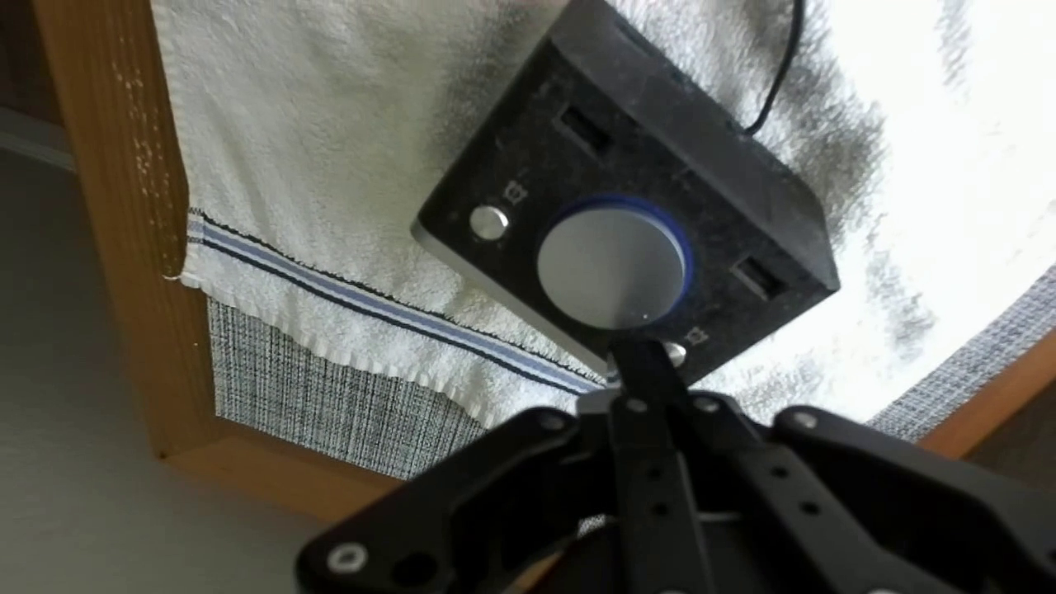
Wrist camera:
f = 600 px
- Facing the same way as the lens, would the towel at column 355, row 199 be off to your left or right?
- Left
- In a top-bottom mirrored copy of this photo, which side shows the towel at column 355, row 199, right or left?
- Left
